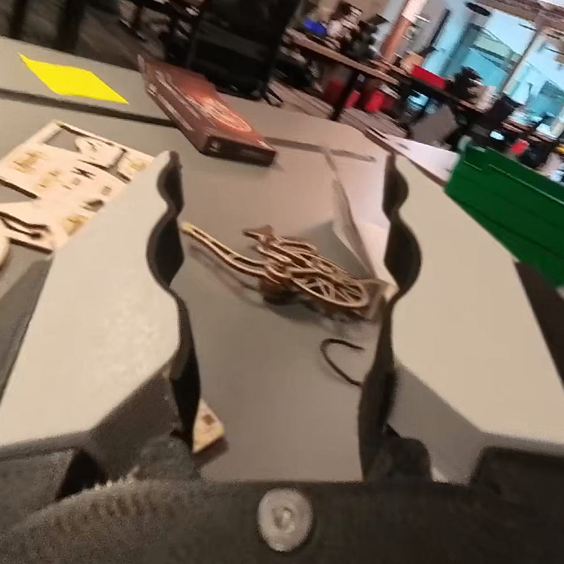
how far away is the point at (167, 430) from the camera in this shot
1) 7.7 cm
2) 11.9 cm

1)

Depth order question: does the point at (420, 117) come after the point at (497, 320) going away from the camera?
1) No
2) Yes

2)

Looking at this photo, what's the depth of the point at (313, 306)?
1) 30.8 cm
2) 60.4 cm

1)

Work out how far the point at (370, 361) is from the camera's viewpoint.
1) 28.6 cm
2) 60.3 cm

1)

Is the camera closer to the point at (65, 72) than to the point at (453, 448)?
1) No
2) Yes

1)

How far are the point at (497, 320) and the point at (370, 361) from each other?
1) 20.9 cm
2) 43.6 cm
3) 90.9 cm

1)

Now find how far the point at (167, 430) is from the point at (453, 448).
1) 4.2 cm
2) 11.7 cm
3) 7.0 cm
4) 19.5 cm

1)

